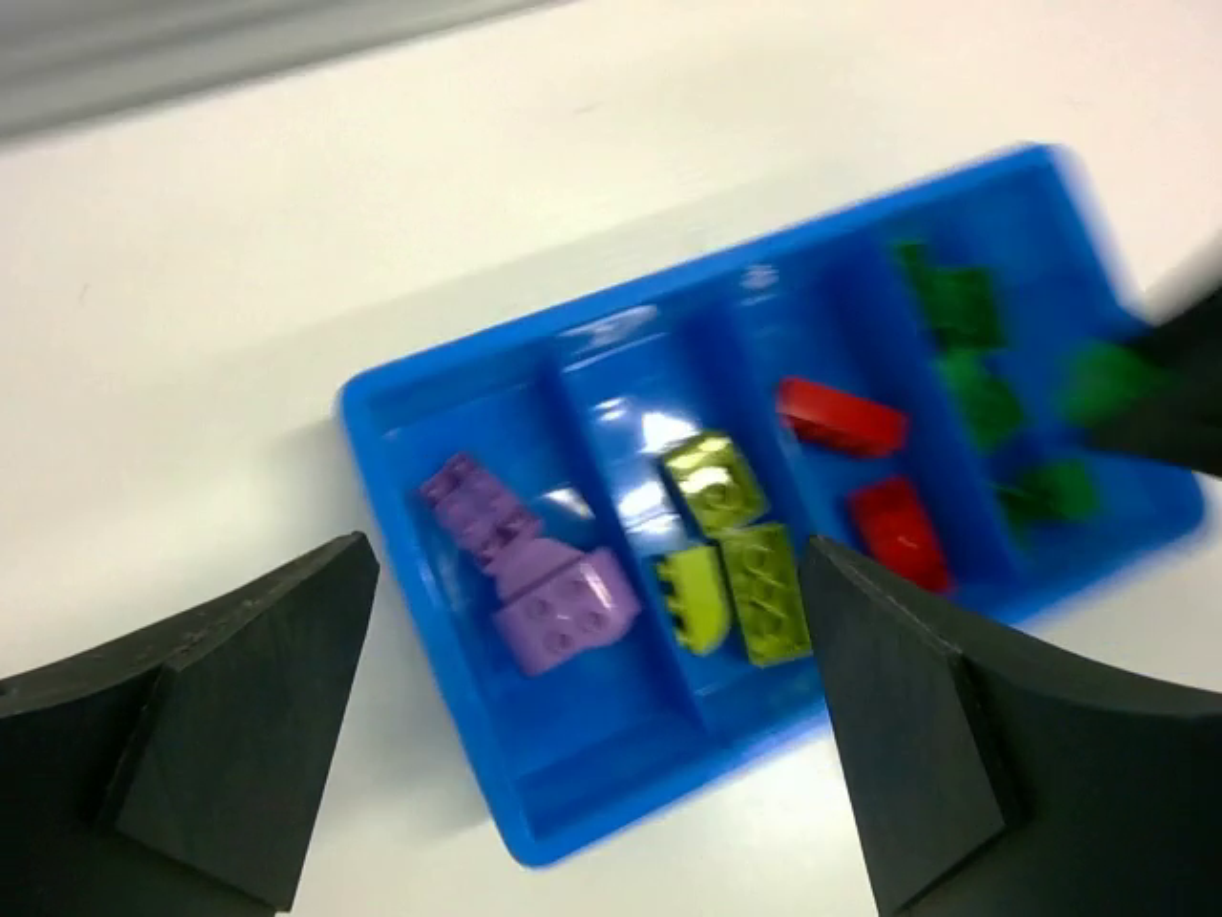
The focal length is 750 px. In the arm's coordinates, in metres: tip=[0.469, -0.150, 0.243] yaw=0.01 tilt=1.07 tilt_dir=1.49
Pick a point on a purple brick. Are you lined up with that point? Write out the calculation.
Purple brick: pixel (579, 610)
Going straight down, the gripper lands at: (538, 579)
Gap right in the picture ≈ 0.018 m
Gap up in the picture ≈ -0.013 m
Picture right, in the arm's axes = (cos(yaw), sin(yaw)) = (cos(0.01), sin(0.01)) = (1.000, 0.010)
Picture up, in the arm's axes = (-sin(yaw), cos(yaw)) = (-0.010, 1.000)
Move = gap right · picture right + gap up · picture up = 0.018 · (1.000, 0.010) + (-0.013) · (-0.010, 1.000) = (0.018, -0.013) m
Target = tip + move = (0.469, -0.150) + (0.018, -0.013) = (0.487, -0.163) m
Distance to move = √(0.018² + (-0.013)²) = 0.022 m
Lined up (within 0.02 m)? 0.022 ≥ 0.02, so no
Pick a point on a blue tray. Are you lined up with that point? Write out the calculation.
Blue tray: pixel (569, 396)
Going straight down, the gripper lands at: (538, 579)
Gap right in the picture ≈ 0.014 m
Gap up in the picture ≈ 0.081 m
Picture right, in the arm's axes = (cos(yaw), sin(yaw)) = (cos(0.01), sin(0.01)) = (1.000, 0.010)
Picture up, in the arm's axes = (-sin(yaw), cos(yaw)) = (-0.010, 1.000)
Move = gap right · picture right + gap up · picture up = 0.014 · (1.000, 0.010) + 0.081 · (-0.010, 1.000) = (0.013, 0.081) m
Target = tip + move = (0.469, -0.150) + (0.013, 0.081) = (0.482, -0.069) m
Distance to move = √(0.013² + 0.081²) = 0.082 m
Lined up (within 0.02 m)? 0.082 ≥ 0.02, so no
